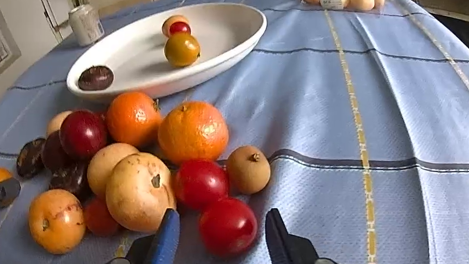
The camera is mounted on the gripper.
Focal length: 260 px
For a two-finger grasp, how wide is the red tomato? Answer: 0.029 meters.
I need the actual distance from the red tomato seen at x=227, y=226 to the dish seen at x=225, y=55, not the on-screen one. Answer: 0.150 meters.
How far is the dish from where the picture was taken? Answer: 0.214 meters.
